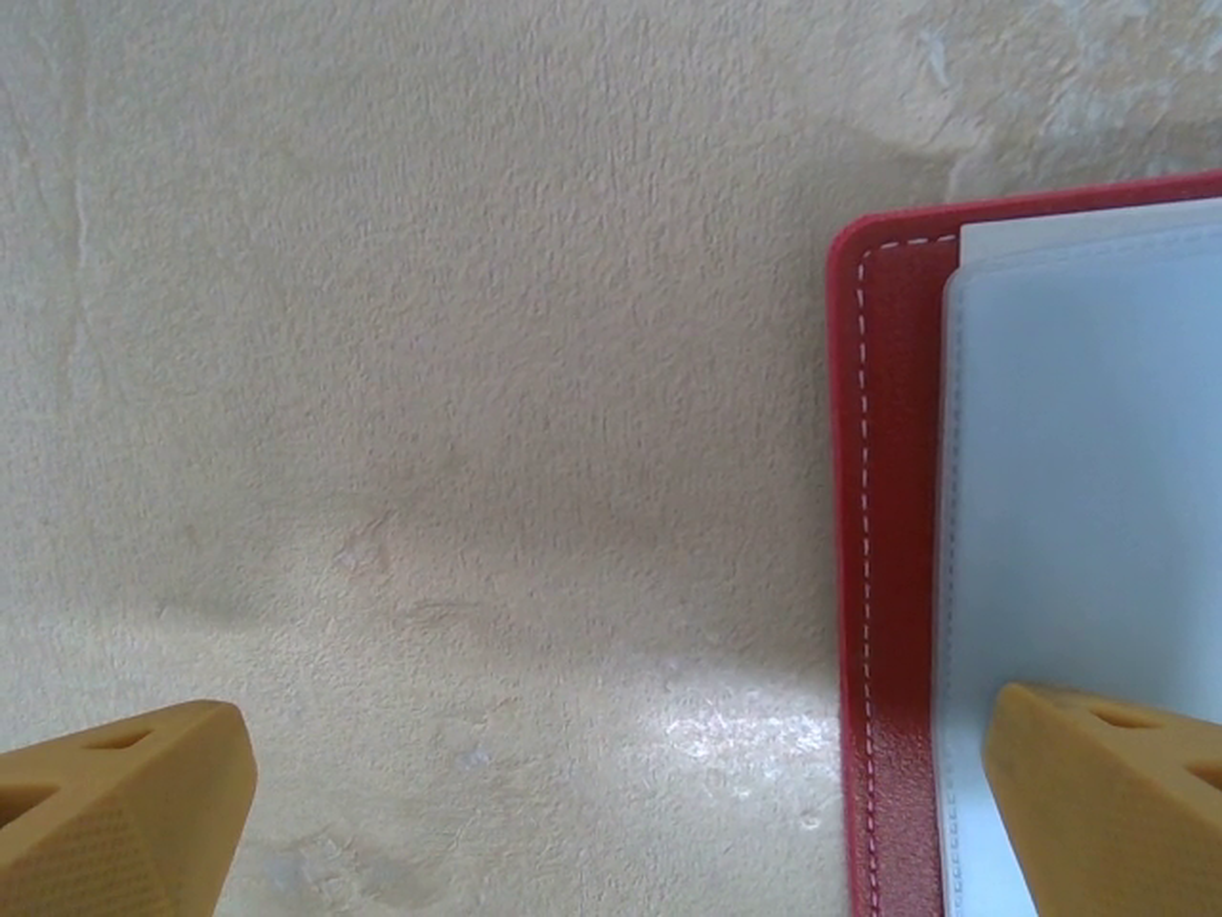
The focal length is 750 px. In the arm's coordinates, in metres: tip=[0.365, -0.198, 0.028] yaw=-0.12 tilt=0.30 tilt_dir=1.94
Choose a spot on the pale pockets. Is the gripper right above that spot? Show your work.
Pale pockets: at (1089, 480)
Spot straight below the gripper: (621, 680)
Gap right in the image ≈ 0.054 m
Gap up in the image ≈ 0.033 m
Image right, in the arm's axes = (cos(yaw), sin(yaw)) = (cos(-0.12), sin(-0.12)) = (0.993, -0.120)
Image up, in the arm's axes = (-sin(yaw), cos(yaw)) = (0.120, 0.993)
Move = gap right · image right + gap up · image up = 0.054 · (0.993, -0.120) + 0.033 · (0.120, 0.993) = (0.058, 0.026) m
Target = tip + move = (0.365, -0.198) + (0.058, 0.026) = (0.423, -0.172) m
Length of the move = √(0.058² + 0.026²) = 0.064 m
Lined up (within 0.02 m)? 0.064 ≥ 0.02, so no
